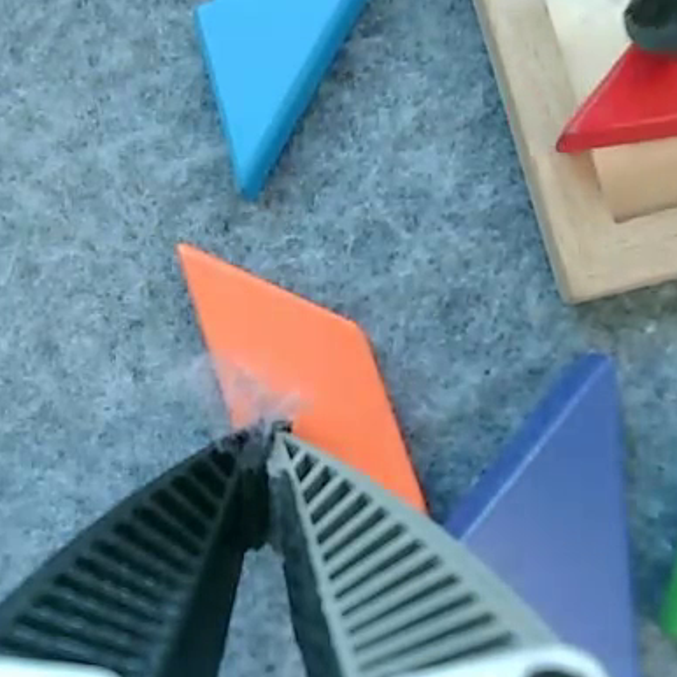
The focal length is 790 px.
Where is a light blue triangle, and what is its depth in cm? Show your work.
Pixel: (270, 39)
Opposite edges: (198, 7), (322, 76)
Size in the image = √((322 - 198)² + (76 - 7)²) = 142 px
True size ≈ 2.5 cm
Distance = focal length · true size / size in the image = 790 · 2.5 / 142 = 13.9 cm
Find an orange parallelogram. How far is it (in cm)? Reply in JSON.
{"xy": [286, 355], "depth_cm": 12.8}
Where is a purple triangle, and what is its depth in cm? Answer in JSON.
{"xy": [542, 518], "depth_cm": 11.6}
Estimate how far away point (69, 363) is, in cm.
14.4
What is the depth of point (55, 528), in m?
0.142
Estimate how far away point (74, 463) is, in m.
0.142
